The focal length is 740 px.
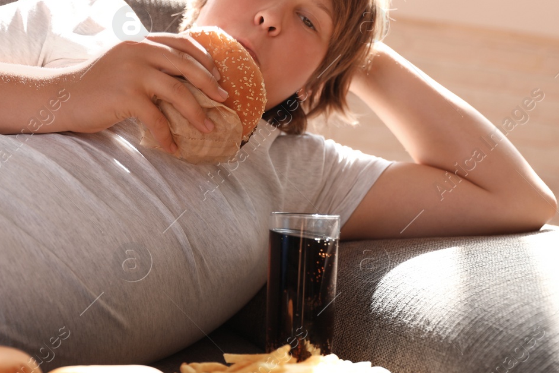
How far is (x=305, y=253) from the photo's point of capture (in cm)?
102

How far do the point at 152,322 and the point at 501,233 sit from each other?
70 centimetres

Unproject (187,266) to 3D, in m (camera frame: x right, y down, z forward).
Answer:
(-0.14, 0.12, 1.10)

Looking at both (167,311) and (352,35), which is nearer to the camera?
(167,311)

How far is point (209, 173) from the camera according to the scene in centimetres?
123

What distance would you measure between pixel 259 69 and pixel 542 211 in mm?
635

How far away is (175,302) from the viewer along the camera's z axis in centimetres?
108

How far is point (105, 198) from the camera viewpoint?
1.07 metres

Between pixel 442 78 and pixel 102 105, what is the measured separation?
84.2 inches

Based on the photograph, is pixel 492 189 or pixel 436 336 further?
pixel 492 189

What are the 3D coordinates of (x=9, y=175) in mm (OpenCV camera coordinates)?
(-378, -15, 1026)

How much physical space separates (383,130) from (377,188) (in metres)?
1.62

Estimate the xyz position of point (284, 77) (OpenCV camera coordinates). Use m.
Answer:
(0.01, -0.20, 1.33)

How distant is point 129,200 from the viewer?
108cm

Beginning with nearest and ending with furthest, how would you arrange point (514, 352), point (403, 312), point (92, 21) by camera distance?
point (514, 352) → point (403, 312) → point (92, 21)

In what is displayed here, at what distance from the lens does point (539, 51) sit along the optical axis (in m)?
3.02

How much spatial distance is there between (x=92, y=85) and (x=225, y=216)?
293mm

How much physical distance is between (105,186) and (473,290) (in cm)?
54

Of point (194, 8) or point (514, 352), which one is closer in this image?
point (514, 352)

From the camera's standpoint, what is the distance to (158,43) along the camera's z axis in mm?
1082

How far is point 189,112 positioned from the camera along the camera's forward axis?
107 centimetres

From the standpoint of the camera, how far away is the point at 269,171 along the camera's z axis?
1.34 m

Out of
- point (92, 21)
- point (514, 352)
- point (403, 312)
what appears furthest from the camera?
point (92, 21)
